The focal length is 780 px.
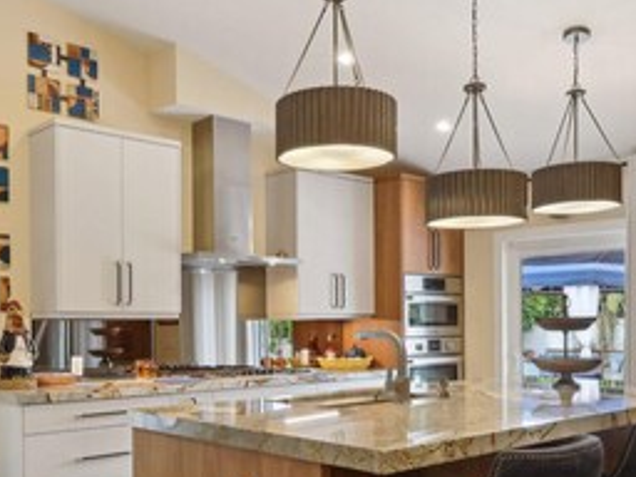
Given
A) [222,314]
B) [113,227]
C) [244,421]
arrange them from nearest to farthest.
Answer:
[244,421], [113,227], [222,314]

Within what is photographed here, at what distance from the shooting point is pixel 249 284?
585cm

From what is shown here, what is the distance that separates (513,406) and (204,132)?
3.21 meters

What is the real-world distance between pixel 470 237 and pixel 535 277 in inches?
25.3

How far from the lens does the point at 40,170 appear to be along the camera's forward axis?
461 cm

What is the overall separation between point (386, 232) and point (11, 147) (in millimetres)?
2876

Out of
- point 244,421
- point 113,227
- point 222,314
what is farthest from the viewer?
point 222,314

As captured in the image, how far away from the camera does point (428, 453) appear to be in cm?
199

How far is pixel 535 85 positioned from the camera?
4.77m

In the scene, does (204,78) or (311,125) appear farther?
(204,78)

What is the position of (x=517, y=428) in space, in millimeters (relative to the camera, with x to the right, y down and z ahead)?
(599, 576, 2315)

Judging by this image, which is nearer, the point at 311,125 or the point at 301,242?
the point at 311,125

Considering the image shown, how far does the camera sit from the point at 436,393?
134 inches

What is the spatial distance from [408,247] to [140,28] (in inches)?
99.5

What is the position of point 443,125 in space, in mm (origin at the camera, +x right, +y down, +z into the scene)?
(865, -761, 5583)

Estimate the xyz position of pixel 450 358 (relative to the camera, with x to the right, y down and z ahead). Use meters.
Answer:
(1.08, 1.00, 6.34)

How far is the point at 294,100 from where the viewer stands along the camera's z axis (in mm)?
2549

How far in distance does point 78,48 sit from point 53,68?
23 cm

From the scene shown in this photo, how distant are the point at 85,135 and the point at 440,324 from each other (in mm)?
3160

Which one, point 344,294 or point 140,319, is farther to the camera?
point 344,294

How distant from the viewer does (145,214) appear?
486 cm

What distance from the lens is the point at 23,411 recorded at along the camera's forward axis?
12.7 feet

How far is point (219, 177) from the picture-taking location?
17.6 feet
